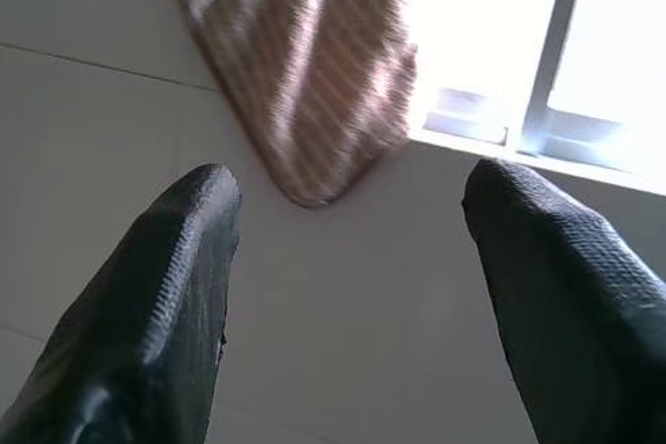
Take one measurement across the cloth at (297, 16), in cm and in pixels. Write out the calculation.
Real size: about 15.8 cm
Opposite edges: (188, 25), (405, 9)
Size in pixels = sqrt((405 - 188)^2 + (25 - 9)^2) = 218 px
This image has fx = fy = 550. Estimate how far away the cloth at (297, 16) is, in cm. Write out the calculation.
Distance = focal length * real size / size in pixels = 550 * 15.8 / 218 = 39.9 cm
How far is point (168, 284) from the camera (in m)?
0.062
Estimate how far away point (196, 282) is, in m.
0.068
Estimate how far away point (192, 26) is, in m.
0.393
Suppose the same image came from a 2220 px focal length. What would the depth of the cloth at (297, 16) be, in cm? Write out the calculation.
Distance = focal length * real size / size in pixels = 2220 * 15.8 / 218 = 160.9 cm
